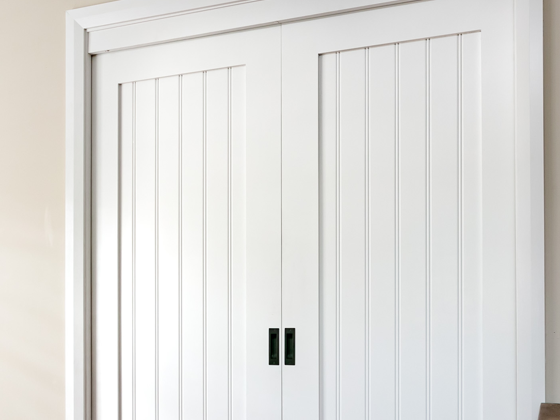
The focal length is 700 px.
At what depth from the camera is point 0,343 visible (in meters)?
2.53

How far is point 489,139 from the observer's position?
6.34 feet

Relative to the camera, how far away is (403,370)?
77.4 inches

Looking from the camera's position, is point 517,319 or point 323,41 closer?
point 517,319

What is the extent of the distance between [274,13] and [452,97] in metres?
0.62

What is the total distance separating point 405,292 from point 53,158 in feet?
4.35

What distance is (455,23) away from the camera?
2.02m

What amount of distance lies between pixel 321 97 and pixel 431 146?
0.38m

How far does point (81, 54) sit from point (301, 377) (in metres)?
1.34

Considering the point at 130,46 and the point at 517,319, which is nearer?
the point at 517,319

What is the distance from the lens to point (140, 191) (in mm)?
2411

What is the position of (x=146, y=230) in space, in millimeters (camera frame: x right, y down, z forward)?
(-440, 76, 2382)

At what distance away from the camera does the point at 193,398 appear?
2236mm

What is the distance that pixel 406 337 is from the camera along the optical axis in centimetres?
197

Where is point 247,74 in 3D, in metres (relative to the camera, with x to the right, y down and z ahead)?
(-0.10, -0.42, 2.28)

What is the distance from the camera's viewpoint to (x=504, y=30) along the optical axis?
6.44ft

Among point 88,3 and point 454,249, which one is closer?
point 454,249

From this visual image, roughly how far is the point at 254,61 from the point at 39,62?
84cm

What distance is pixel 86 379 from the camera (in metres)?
2.38

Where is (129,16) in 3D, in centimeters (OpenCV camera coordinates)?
(-49, -63, 244)

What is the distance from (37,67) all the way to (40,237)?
60 centimetres
